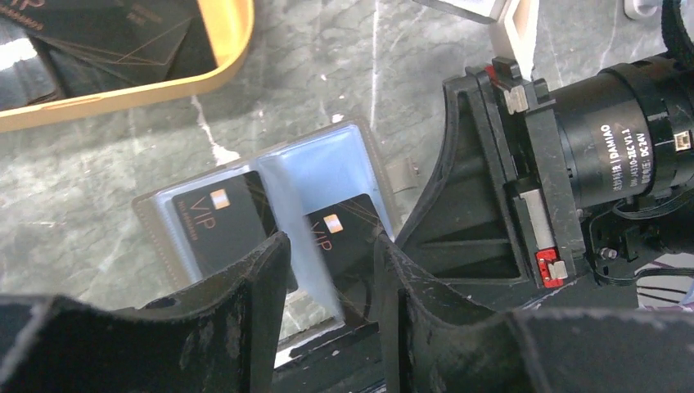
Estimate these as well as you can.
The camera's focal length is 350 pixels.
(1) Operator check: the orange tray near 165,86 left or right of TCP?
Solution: Left, that's it.
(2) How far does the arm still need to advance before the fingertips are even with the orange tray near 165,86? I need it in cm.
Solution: About 7.5 centimetres along the axis.
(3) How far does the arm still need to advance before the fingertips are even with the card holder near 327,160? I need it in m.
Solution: The card holder near 327,160: 0.088 metres.
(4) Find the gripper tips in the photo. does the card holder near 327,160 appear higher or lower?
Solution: The card holder near 327,160 is higher in the photo.
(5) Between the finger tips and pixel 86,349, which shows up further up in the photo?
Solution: The finger tips are further up in the photo.
